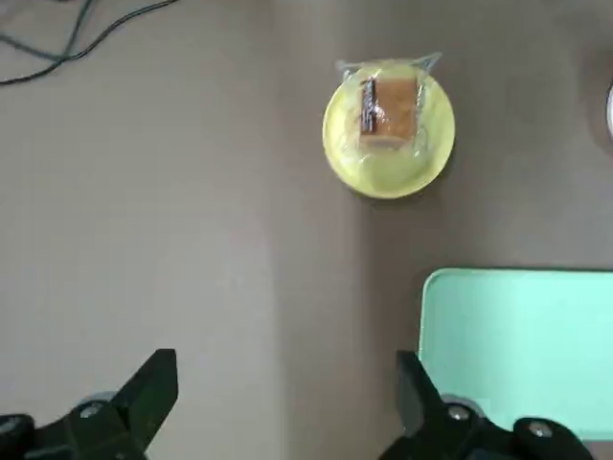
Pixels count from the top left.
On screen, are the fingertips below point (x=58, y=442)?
no
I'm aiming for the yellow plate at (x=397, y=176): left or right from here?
right
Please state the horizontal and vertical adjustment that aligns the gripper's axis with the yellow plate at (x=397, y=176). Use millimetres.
131 mm to the right / 86 mm up
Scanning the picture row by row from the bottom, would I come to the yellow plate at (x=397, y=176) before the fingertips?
no
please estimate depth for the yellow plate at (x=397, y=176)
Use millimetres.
540 mm
